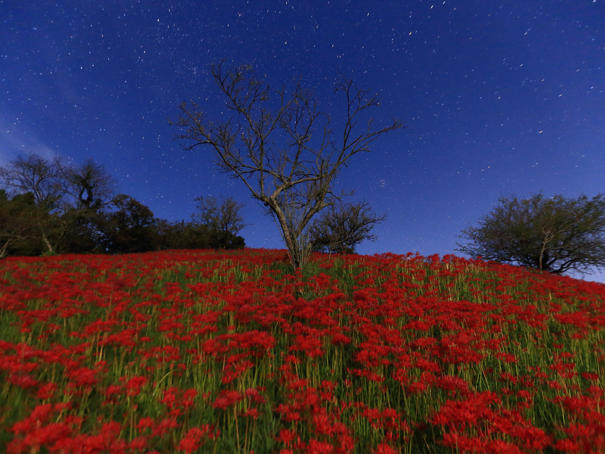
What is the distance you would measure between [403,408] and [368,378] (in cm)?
56

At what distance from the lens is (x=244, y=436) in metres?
2.62

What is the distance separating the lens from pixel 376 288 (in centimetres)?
718

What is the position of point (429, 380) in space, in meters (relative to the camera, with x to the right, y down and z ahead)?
(1.45, 1.75, 3.23)

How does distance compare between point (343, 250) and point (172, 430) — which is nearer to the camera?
point (172, 430)

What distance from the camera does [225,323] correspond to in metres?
5.18

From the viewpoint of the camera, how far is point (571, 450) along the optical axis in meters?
2.09

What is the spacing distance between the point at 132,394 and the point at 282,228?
890 centimetres

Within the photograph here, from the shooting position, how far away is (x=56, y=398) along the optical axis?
2.51m

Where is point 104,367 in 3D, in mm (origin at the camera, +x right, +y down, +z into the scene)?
(-2352, 1668, 3266)

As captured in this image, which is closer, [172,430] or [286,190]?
[172,430]

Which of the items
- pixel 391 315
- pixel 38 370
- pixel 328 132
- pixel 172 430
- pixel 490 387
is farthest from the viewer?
pixel 328 132

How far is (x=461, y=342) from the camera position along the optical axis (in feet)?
12.7

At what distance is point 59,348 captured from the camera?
2900 millimetres

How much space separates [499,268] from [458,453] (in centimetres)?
1100

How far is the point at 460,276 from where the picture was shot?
910 centimetres

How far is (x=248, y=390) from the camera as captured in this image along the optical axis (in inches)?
104

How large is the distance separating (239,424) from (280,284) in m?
4.02

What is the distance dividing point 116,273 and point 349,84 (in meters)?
12.2

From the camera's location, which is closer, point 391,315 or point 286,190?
point 391,315

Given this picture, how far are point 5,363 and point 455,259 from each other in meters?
11.8

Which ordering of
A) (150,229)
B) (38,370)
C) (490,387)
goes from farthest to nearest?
(150,229)
(490,387)
(38,370)

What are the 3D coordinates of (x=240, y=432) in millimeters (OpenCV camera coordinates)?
(-593, 1965, 2671)
